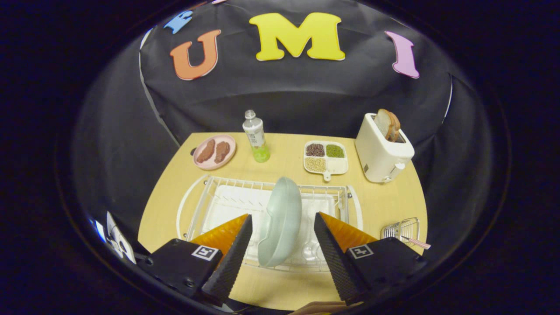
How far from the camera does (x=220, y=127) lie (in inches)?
27.99

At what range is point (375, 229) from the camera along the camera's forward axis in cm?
31.0

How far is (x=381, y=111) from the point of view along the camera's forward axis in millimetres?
369

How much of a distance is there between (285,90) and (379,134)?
42.0 centimetres

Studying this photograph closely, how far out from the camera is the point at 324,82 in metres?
0.48

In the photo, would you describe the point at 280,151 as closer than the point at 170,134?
Yes

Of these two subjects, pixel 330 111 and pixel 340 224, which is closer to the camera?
pixel 340 224

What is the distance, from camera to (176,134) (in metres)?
0.75

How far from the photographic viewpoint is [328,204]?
381mm

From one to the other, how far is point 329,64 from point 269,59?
24.0cm

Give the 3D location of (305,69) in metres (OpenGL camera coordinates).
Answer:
(0.086, 0.421, -0.444)

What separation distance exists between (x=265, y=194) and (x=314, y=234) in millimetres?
200

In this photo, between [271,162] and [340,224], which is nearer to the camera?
[340,224]

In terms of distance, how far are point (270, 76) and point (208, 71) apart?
29.7cm

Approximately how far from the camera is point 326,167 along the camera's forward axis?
0.48 meters

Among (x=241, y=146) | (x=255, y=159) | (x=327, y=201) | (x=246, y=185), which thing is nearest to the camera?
(x=327, y=201)

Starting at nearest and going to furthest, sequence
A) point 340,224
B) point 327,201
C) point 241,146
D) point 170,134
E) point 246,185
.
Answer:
point 340,224, point 327,201, point 246,185, point 241,146, point 170,134

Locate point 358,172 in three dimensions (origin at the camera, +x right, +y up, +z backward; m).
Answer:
(0.275, -0.048, -0.470)

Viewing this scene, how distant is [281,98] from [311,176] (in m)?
0.40

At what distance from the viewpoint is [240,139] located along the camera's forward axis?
65.1cm

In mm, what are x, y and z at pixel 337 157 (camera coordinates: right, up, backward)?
(205, 18, -515)

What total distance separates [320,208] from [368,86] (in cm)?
58.7

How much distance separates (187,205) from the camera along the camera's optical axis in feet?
1.31
